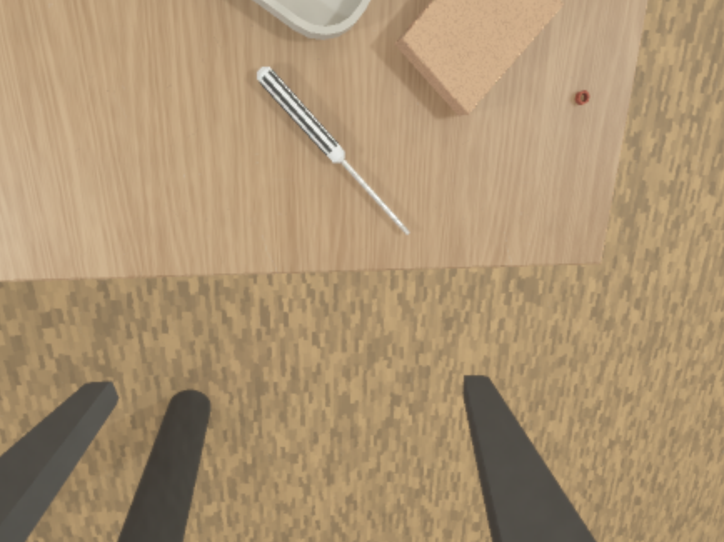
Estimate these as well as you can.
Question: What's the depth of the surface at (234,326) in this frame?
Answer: 1043 millimeters

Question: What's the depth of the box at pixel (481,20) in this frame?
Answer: 338 millimeters

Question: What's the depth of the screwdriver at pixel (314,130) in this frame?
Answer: 346 millimeters

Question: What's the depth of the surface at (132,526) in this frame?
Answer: 681 millimeters

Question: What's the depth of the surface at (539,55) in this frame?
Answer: 373 millimeters

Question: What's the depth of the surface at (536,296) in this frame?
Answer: 1159 millimeters

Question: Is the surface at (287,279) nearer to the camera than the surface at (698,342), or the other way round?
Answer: the surface at (287,279)

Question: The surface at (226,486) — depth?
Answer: 1138 millimeters

